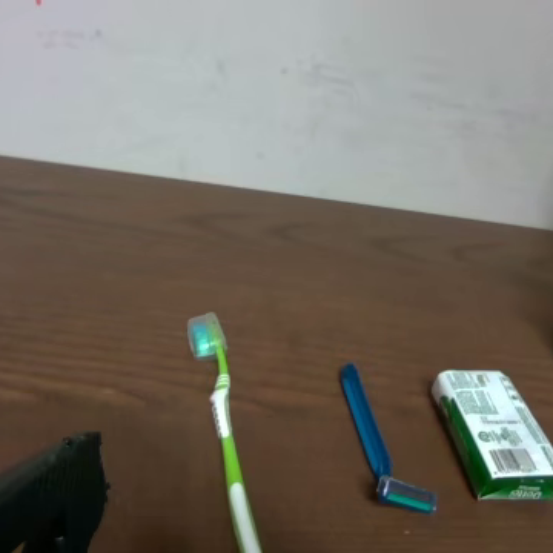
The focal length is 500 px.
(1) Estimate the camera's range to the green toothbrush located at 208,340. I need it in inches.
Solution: about 13.6 inches
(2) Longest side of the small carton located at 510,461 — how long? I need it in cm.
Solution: about 8.6 centimetres
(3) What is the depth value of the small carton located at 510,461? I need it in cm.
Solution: about 28.8 centimetres
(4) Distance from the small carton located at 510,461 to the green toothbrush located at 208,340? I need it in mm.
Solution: about 208 millimetres
